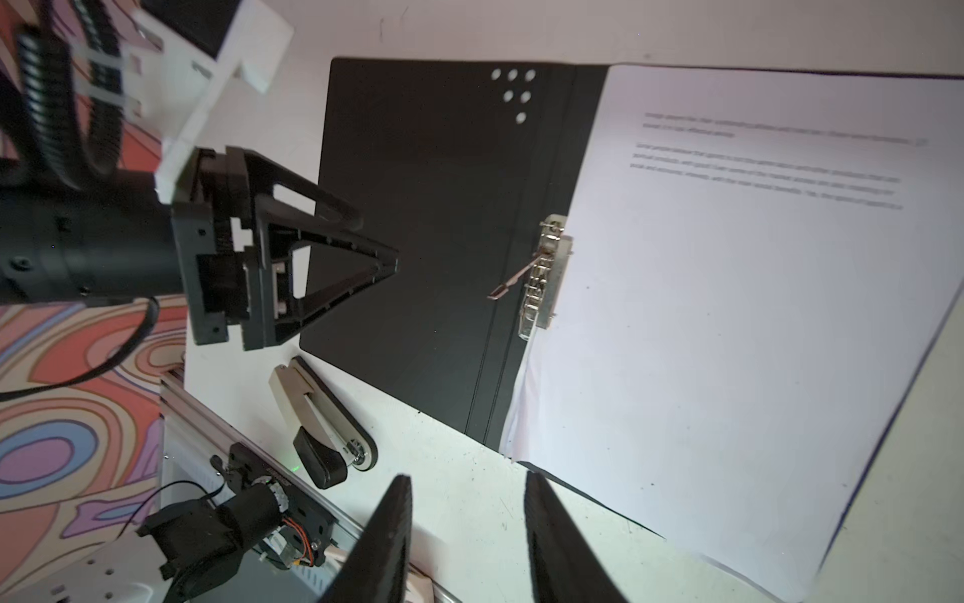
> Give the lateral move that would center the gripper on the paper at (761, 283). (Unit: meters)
Right 0.196 m.
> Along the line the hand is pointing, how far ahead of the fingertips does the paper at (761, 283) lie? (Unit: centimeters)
13.7 cm.
